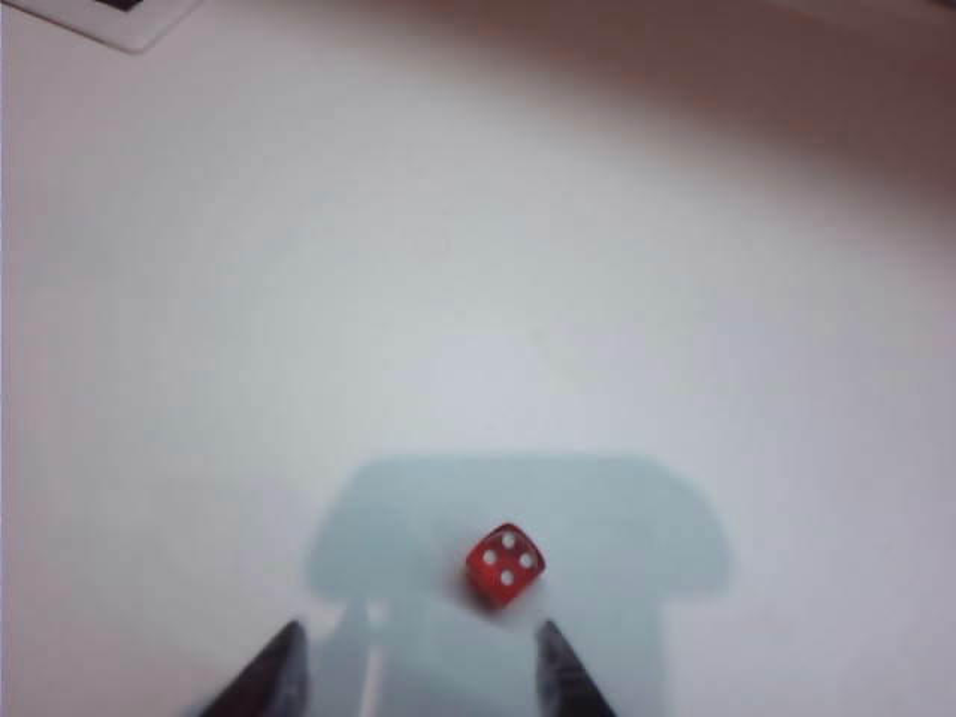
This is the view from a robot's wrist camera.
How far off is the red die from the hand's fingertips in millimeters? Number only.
38
